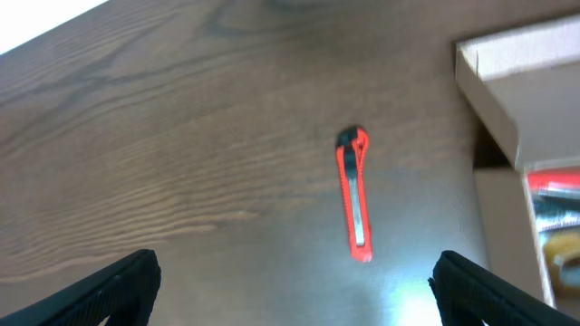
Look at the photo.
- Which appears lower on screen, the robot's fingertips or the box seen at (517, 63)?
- The robot's fingertips.
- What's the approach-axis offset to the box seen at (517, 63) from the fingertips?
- About 244 mm.
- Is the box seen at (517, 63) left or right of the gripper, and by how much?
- 232 mm to the right.
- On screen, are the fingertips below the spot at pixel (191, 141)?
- Yes.
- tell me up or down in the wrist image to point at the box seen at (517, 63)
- Up.
